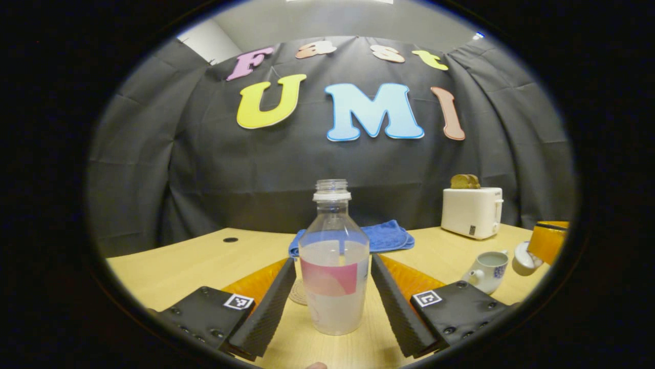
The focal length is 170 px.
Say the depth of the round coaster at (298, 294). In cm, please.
~22.6 cm.
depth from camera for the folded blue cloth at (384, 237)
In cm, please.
~46.4 cm.
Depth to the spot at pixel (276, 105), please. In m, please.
~0.574 m.
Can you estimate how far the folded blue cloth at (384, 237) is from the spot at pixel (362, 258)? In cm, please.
~38.6 cm.
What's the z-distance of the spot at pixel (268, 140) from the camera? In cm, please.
~57.9 cm.
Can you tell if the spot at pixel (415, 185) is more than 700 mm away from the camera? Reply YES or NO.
NO.
